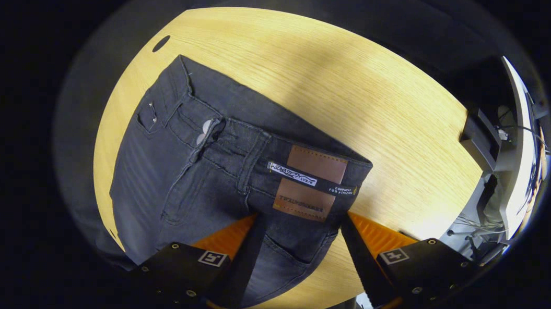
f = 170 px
proximity winner pixel (378, 219) vs pixel (184, 103): Pixel (378, 219)
proximity winner pixel (270, 39) vs pixel (348, 39): Pixel (348, 39)
proximity winner pixel (305, 212) vs pixel (316, 29): Pixel (305, 212)
pixel (245, 87) distance from viewpoint: 16.1 centimeters
line length pixel (270, 39) to pixel (305, 212): 22.0 centimeters
